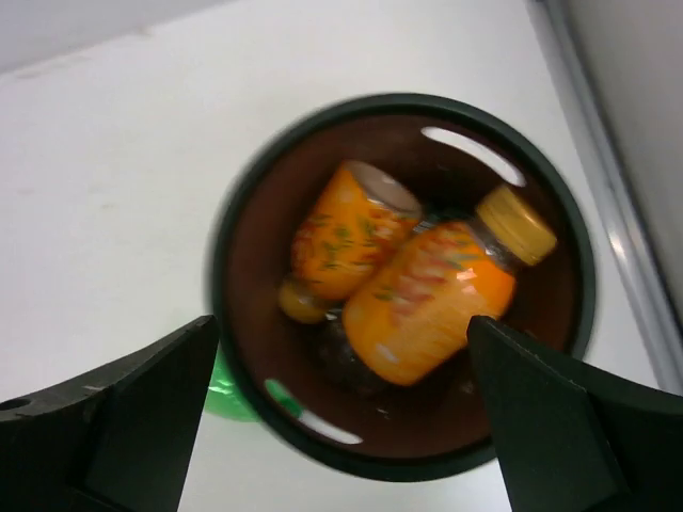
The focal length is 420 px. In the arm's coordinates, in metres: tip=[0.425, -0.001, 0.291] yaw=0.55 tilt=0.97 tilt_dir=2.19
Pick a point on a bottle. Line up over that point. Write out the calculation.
Bottle: at (403, 322)
Spot straight below the gripper: (359, 319)
Gap right in the image ≈ 0.026 m
Gap up in the image ≈ -0.002 m
Image right, in the arm's axes = (cos(yaw), sin(yaw)) = (cos(0.55), sin(0.55)) = (0.853, 0.523)
Image up, in the arm's axes = (-sin(yaw), cos(yaw)) = (-0.523, 0.853)
Move = gap right × image right + gap up × image up = 0.026 × (0.853, 0.523) + (-0.002) × (-0.523, 0.853) = (0.023, 0.012) m
Goal = tip + move = (0.425, -0.001) + (0.023, 0.012) = (0.448, 0.011) m
Length of the move = √(0.023² + 0.012²) = 0.026 m
Lined up before moving (within 0.02 m)? 0.026 ≥ 0.02, so no
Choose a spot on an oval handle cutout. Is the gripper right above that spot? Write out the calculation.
Oval handle cutout: at (442, 136)
Spot straight below the gripper: (359, 319)
Gap right in the image ≈ 0.049 m
Gap up in the image ≈ 0.100 m
Image right, in the arm's axes = (cos(yaw), sin(yaw)) = (cos(0.55), sin(0.55)) = (0.853, 0.523)
Image up, in the arm's axes = (-sin(yaw), cos(yaw)) = (-0.523, 0.853)
Move = gap right × image right + gap up × image up = 0.049 × (0.853, 0.523) + 0.100 × (-0.523, 0.853) = (-0.011, 0.111) m
Goal = tip + move = (0.425, -0.001) + (-0.011, 0.111) = (0.414, 0.110) m
Length of the move = √((-0.011)² + 0.111²) = 0.112 m
Lined up (within 0.02 m)? 0.112 ≥ 0.02, so no
